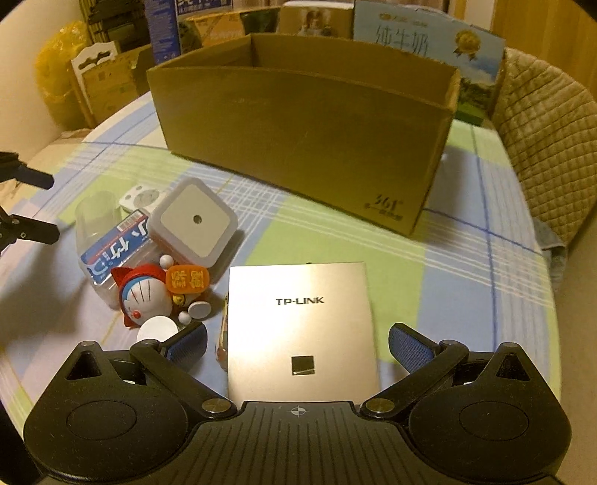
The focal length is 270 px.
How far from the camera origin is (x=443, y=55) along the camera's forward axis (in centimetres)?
33.4

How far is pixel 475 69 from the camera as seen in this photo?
330 millimetres

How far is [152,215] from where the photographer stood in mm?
186

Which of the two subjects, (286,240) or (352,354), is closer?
(352,354)

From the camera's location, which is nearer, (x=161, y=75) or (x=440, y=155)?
(x=440, y=155)

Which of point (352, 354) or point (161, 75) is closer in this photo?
point (352, 354)

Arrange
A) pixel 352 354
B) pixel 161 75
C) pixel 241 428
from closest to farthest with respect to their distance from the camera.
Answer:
pixel 241 428 < pixel 352 354 < pixel 161 75

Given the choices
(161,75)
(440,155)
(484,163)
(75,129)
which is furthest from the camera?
(75,129)

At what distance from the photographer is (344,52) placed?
31.3cm

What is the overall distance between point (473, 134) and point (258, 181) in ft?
1.307

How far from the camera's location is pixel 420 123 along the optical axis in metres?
0.163

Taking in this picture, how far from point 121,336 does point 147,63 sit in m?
1.242

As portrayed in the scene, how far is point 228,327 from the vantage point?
0.156m

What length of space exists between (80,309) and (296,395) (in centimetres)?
21.0

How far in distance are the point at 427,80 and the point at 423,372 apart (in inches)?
14.58

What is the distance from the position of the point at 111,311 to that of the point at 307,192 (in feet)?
0.708

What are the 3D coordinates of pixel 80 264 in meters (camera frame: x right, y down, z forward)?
(-0.197, 0.006, 0.197)

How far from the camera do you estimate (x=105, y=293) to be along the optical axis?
0.606 ft

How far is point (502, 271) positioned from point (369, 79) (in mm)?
304

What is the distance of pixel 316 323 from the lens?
15.8cm

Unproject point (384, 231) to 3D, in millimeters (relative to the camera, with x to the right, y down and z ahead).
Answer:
(81, -25, 254)

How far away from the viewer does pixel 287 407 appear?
0.188 ft

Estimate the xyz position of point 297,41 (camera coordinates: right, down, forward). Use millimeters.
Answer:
(-2, -328, 329)
